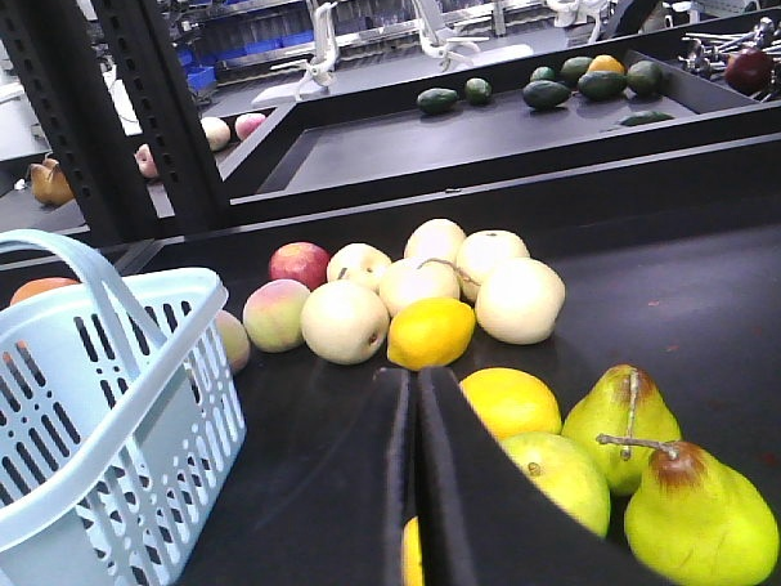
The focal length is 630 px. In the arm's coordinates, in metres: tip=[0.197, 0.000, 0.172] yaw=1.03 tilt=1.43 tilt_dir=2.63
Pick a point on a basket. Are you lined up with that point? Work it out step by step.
Basket: at (124, 428)
Going straight down, the gripper lands: below the image
Gap right in the image ≈ -0.183 m
Gap up in the image ≈ 0.176 m
Image right, in the arm's axes = (cos(yaw), sin(yaw)) = (cos(1.03), sin(1.03)) = (0.515, 0.857)
Image up, in the arm's axes = (-sin(yaw), cos(yaw)) = (-0.857, 0.515)
Move = gap right × image right + gap up × image up = -0.183 × (0.515, 0.857) + 0.176 × (-0.857, 0.515) = (-0.245, -0.066) m
Target = tip + move = (0.197, 0.000) + (-0.245, -0.066) = (-0.048, -0.066) m
Distance to move = √((-0.245)² + (-0.066)²) = 0.254 m
Lined up (within 0.02 m)? 0.254 ≥ 0.02, so no
